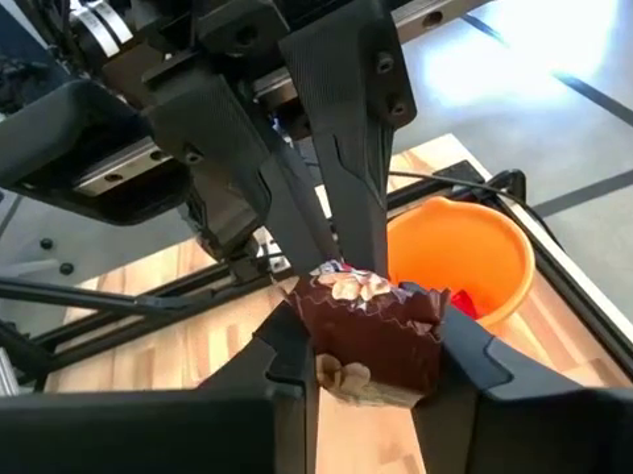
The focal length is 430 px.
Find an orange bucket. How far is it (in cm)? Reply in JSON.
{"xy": [459, 248], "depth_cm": 50.0}
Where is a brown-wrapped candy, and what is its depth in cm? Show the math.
Position in the image: (371, 321)
Endpoints: (348, 399), (378, 277)
Size in pixels = sqrt((378 - 348)^2 + (399 - 277)^2) = 126 px
Actual size: about 2.5 cm
Depth = focal length * actual size / size in pixels = 430 * 2.5 / 126 = 8.5 cm
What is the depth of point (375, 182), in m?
0.122
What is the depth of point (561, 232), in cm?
158.4
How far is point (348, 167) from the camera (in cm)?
11.4
